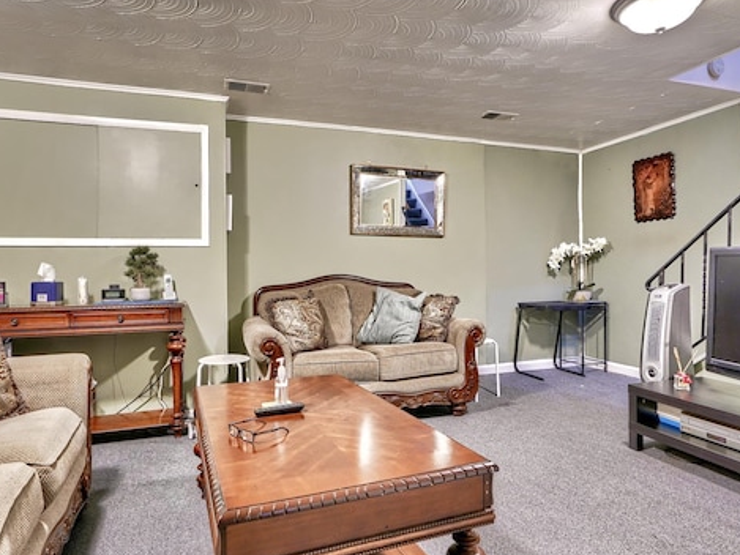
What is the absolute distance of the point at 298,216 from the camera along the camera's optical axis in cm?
435

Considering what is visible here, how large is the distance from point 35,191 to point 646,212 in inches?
209

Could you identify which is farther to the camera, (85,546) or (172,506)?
(172,506)

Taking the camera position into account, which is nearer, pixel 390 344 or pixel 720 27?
pixel 720 27

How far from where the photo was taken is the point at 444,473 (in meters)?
1.25

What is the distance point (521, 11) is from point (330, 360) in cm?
239

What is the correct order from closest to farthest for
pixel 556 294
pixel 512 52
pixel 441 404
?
pixel 512 52
pixel 441 404
pixel 556 294

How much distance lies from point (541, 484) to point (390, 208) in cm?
296

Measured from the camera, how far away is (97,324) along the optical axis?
9.66 ft

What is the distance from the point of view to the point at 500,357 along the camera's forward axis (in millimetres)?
5237

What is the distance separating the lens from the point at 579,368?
5252 mm

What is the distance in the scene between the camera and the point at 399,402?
3.48 meters

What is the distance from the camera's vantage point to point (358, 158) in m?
4.57

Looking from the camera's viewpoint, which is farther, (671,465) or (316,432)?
(671,465)

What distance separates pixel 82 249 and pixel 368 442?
291cm

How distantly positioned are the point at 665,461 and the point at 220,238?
3317mm

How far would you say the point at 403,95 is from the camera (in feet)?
12.3

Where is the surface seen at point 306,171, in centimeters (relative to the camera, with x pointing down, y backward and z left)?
(-98, -439, 59)

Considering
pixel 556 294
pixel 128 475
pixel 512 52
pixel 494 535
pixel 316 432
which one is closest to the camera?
pixel 316 432

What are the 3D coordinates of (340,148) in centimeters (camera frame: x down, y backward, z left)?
(-121, -450, 29)

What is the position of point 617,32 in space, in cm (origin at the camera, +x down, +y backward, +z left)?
(-142, -283, -143)

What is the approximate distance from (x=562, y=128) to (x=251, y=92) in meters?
3.00

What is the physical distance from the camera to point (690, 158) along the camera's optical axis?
14.5 feet
